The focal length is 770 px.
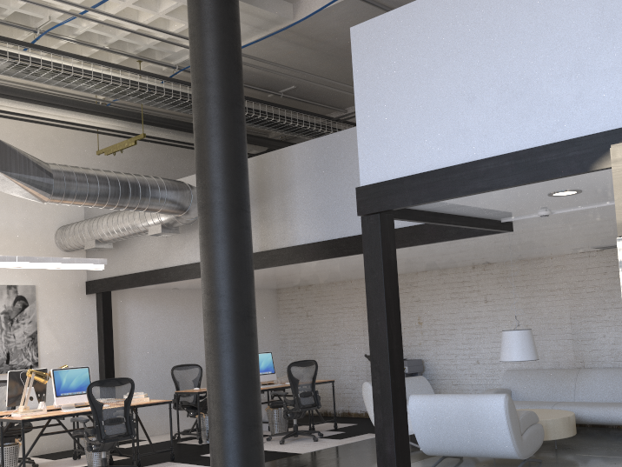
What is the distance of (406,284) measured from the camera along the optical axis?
12106mm

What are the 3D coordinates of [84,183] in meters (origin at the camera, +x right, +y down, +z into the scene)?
(-2.18, -0.48, 7.43)

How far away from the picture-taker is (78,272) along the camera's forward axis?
11187 millimetres

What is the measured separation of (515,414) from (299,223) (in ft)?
9.84

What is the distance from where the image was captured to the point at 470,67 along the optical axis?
469 centimetres

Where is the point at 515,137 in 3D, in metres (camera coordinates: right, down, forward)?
(1.17, -0.54, 4.45)

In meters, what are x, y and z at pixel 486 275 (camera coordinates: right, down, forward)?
(2.54, 0.61, 11.17)

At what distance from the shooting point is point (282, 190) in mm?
8568

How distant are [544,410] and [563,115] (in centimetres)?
548

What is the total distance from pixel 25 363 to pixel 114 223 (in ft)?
7.70

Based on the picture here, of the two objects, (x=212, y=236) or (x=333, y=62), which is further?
(x=333, y=62)

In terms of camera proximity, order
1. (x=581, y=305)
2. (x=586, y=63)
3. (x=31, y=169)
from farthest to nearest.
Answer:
1. (x=581, y=305)
2. (x=31, y=169)
3. (x=586, y=63)

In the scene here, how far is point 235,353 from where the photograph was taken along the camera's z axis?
7290 millimetres

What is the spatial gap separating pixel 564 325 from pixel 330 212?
4164 millimetres

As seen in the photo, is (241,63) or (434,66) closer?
(434,66)

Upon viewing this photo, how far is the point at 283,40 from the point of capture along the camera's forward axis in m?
10.0

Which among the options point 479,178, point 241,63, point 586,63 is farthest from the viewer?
point 241,63

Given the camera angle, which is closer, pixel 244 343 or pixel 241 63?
pixel 244 343

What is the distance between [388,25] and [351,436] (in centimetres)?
670

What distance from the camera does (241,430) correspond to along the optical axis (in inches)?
284

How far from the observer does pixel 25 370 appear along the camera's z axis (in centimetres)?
894

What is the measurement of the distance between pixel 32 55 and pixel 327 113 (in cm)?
557

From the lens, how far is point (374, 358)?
5037 millimetres
